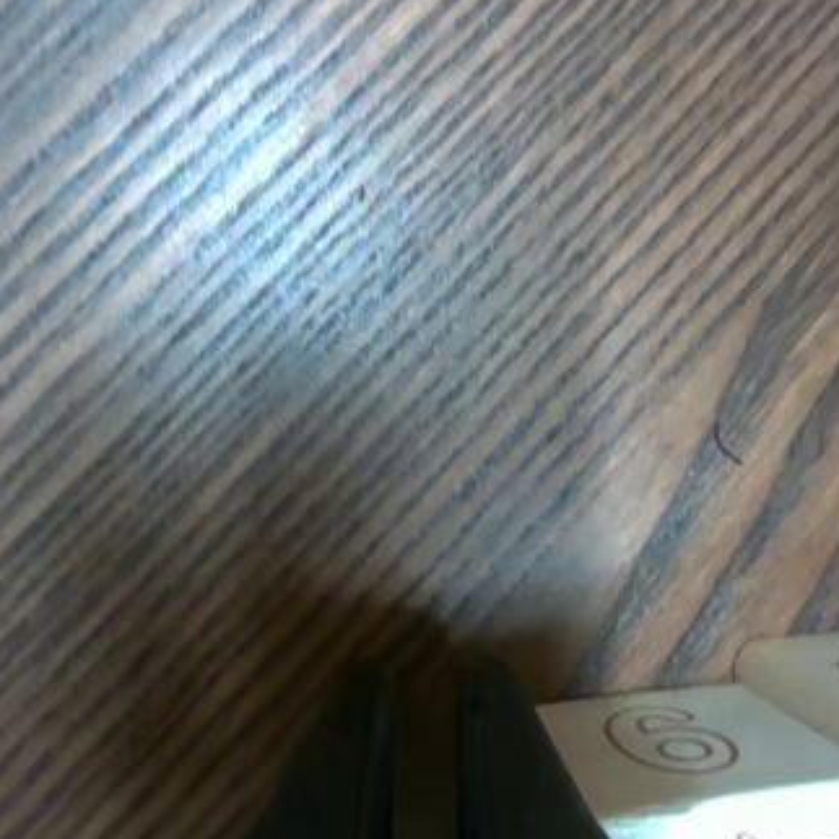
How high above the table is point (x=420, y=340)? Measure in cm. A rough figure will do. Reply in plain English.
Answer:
Its height is 0 centimeters.
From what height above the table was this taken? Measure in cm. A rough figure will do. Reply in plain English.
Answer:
It's 10 centimeters up.
